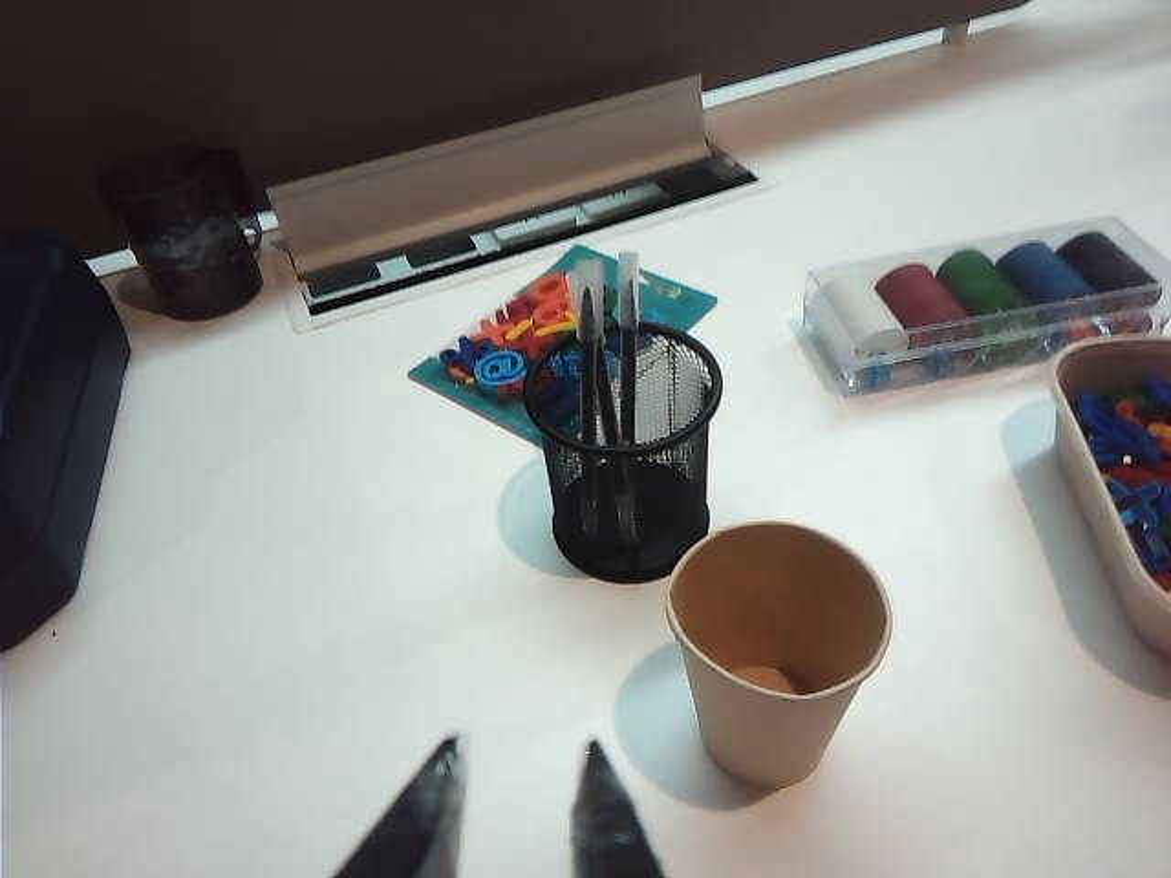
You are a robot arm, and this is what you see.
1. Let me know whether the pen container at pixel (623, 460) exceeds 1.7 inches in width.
yep
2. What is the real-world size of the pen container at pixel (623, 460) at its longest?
roughly 4.8 inches
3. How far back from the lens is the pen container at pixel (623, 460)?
roughly 13.7 inches
